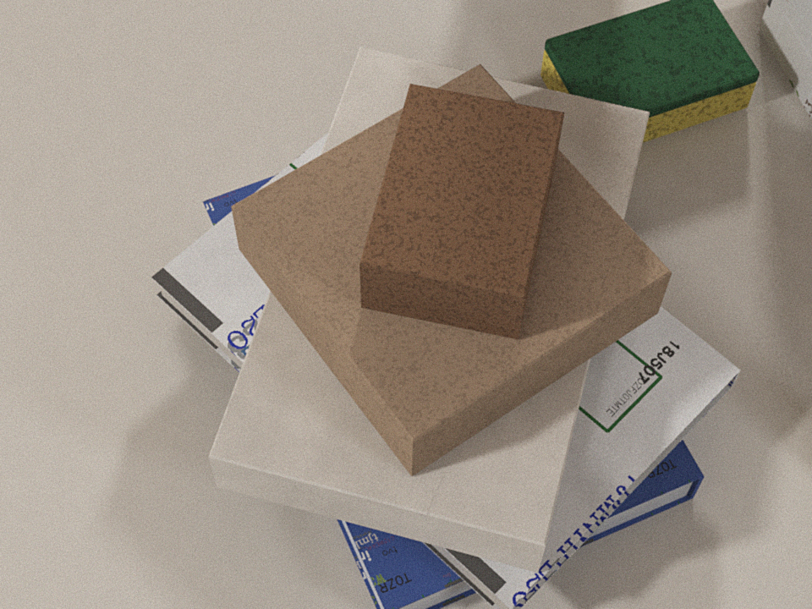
Taking depth into account, the box at (x=461, y=211) and the sponge at (x=656, y=64) are 8.3 in apart.
The box at (x=461, y=211) lies at roughly 19.3 in from the camera.
The camera depth at the sponge at (x=656, y=64) is 26.0 in.
